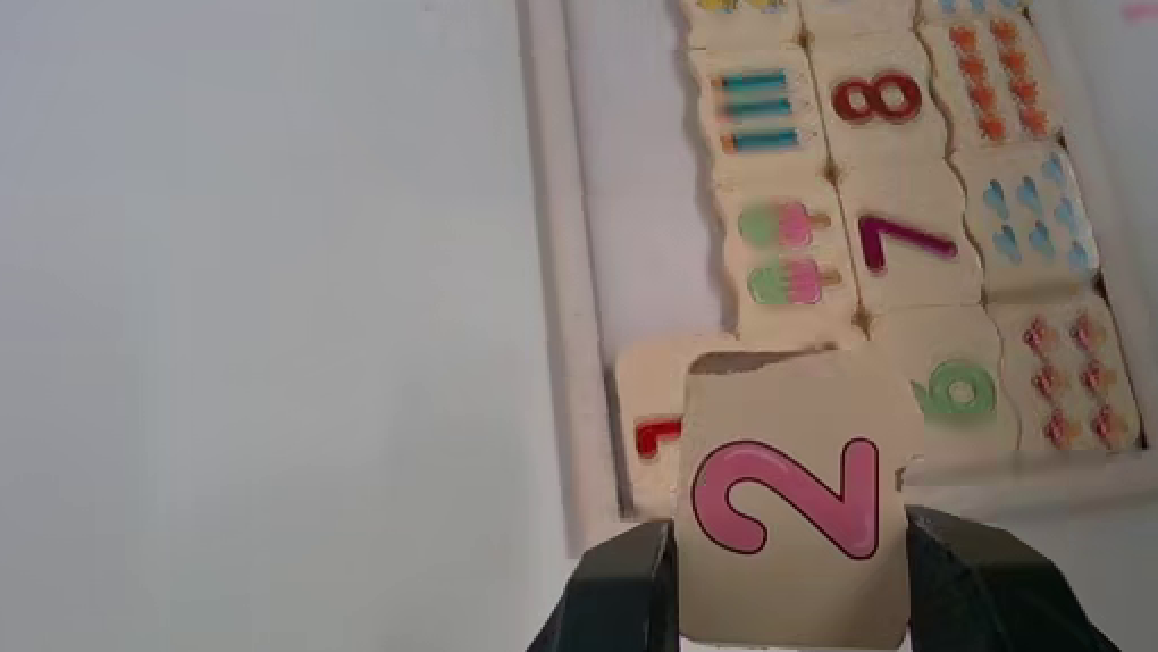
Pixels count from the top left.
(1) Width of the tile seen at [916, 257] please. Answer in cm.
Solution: About 2.6 cm.
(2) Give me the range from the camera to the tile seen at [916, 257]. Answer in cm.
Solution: About 20.1 cm.
